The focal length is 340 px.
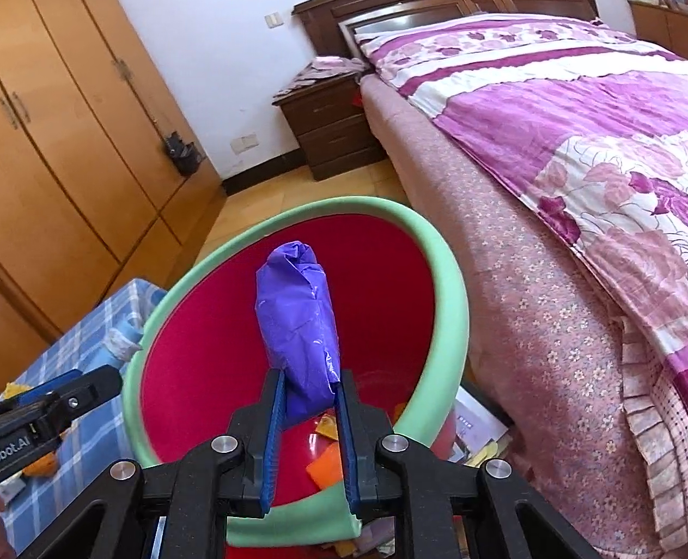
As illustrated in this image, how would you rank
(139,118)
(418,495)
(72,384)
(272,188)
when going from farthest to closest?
(272,188)
(139,118)
(72,384)
(418,495)

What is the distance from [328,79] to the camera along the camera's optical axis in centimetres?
148.4

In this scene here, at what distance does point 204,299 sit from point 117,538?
10.42 inches

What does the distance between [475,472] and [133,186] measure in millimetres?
1576

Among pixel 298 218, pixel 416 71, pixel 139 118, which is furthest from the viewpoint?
pixel 139 118

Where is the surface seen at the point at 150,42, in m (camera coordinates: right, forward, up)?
(-1.137, 1.436, 1.497)

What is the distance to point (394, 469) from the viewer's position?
0.07 meters

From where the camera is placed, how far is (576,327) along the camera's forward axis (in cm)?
24.9

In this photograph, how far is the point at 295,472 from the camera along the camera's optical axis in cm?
32.9

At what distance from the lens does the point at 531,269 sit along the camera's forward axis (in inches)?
12.69

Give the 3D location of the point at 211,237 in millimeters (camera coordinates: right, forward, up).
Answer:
(-744, 1787, 244)

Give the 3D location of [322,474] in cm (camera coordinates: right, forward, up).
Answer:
(-1.9, 32.6, -21.4)

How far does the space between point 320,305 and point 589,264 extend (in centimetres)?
26.4

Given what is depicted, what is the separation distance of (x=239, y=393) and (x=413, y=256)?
222 millimetres

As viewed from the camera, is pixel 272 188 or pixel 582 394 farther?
pixel 272 188

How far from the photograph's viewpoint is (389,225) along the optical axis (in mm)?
226

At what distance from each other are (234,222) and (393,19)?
1478 millimetres

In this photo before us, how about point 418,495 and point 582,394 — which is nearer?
point 418,495

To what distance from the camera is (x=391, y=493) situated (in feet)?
0.21

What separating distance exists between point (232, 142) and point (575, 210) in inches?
82.77

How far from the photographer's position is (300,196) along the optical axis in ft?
5.77

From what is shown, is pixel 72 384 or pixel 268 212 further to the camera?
pixel 268 212

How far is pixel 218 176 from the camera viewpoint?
2.09 m
